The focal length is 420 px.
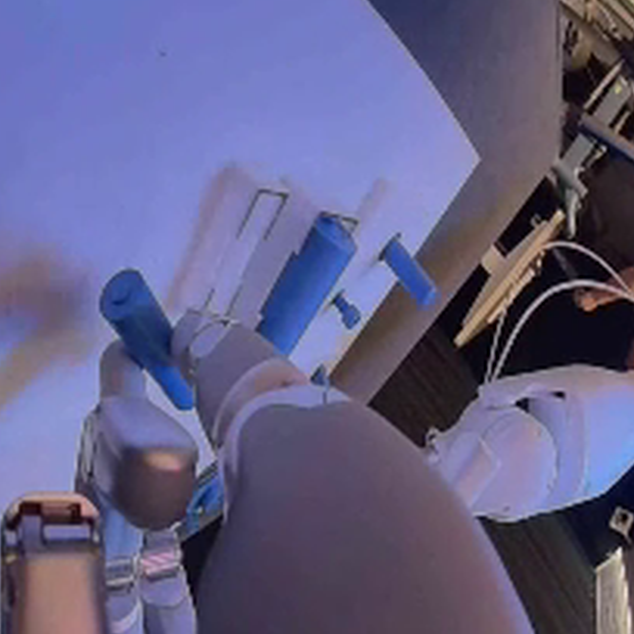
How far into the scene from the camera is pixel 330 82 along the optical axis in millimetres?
159

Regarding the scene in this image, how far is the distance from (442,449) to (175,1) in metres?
0.368

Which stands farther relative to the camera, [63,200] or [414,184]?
[414,184]

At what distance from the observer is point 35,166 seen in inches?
3.40

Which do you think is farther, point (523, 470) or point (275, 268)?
point (523, 470)

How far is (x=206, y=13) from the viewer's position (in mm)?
103

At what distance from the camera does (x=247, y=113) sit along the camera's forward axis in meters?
0.136

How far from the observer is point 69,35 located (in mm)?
77

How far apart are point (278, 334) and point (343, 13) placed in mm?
112

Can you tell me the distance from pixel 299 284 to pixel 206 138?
71 millimetres

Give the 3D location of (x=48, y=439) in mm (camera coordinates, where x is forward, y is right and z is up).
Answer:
(146, -112, -37)

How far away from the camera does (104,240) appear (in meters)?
0.118

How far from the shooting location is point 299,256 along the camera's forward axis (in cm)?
18.1

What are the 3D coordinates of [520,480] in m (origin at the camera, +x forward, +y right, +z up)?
(0.368, 0.199, -0.111)

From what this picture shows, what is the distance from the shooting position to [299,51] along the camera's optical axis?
0.451ft

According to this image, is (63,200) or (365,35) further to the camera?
(365,35)

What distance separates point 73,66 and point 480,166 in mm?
372
